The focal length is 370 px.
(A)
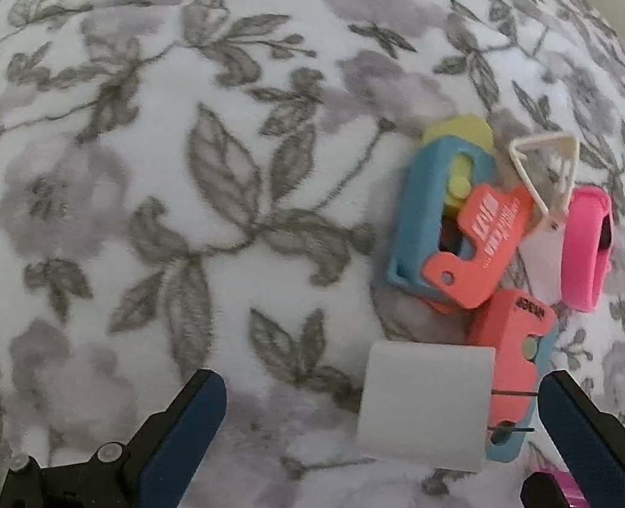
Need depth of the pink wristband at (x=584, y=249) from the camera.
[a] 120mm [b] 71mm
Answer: a
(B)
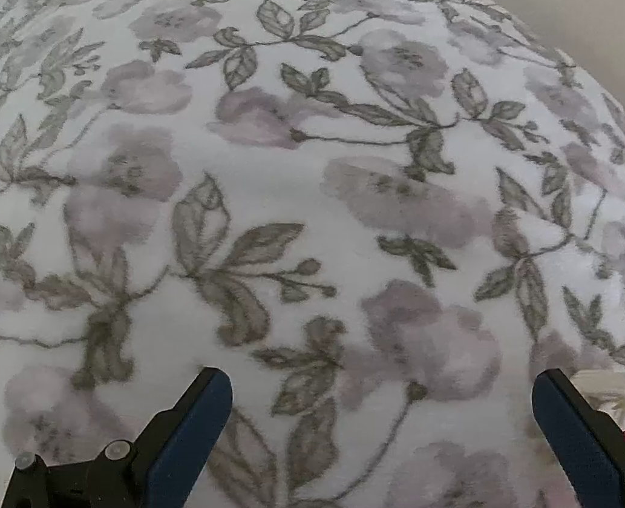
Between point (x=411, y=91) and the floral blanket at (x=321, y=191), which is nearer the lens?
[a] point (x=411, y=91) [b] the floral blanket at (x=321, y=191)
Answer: b
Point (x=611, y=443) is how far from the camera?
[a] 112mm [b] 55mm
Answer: b
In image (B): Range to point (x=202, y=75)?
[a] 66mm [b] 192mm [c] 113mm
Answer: b
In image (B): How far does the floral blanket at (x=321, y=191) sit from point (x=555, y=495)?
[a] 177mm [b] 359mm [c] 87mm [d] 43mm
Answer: a
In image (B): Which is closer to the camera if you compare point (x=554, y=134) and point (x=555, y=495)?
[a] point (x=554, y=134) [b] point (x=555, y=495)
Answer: b
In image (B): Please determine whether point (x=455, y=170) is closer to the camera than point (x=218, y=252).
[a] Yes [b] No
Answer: b
